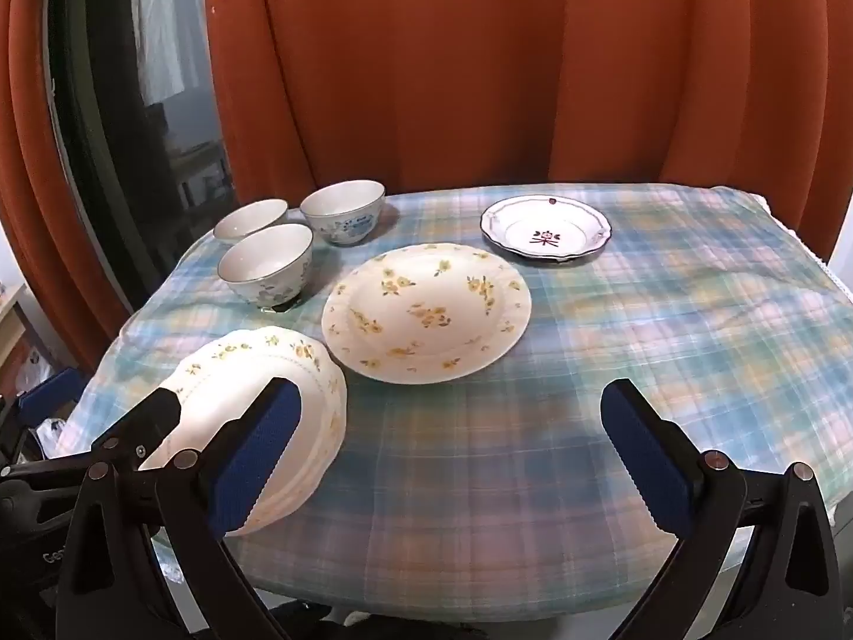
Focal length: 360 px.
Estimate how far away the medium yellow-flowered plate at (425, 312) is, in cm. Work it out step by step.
Actual size ~ 19.9 cm
Edges: (322, 323), (530, 304)
Size in the image = sqrt((530 - 322)**2 + (323 - 304)**2) = 209 px
Distance = focal length * actual size / size in the image = 360 * 19.9 / 209 = 34.3 cm
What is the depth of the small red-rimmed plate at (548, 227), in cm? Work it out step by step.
Actual size ~ 17.3 cm
Edges: (480, 219), (610, 234)
Size in the image = sqrt((610 - 480)**2 + (234 - 219)**2) = 131 px
Distance = focal length * actual size / size in the image = 360 * 17.3 / 131 = 47.5 cm
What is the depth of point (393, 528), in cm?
20.4
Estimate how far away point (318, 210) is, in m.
0.511
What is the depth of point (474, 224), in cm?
53.5
